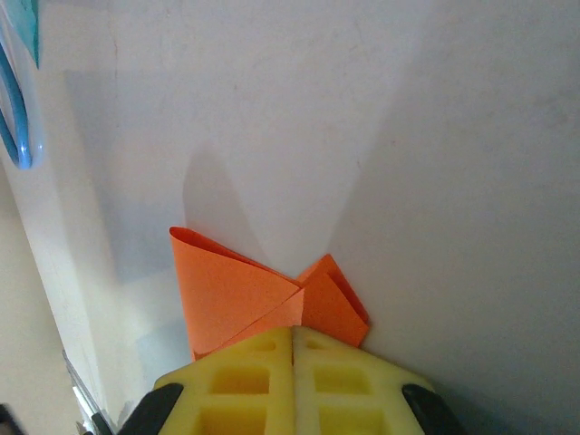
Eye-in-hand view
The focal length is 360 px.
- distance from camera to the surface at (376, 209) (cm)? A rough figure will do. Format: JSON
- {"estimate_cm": 7}
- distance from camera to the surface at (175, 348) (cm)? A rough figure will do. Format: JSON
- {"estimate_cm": 17}
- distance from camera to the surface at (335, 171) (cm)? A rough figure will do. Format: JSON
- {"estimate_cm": 7}
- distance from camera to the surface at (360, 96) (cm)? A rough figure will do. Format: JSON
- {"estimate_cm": 6}
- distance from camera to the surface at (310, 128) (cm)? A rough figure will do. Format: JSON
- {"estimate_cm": 7}
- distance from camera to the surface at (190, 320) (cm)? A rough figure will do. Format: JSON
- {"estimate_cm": 13}
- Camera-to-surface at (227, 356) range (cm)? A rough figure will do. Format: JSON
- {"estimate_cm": 7}
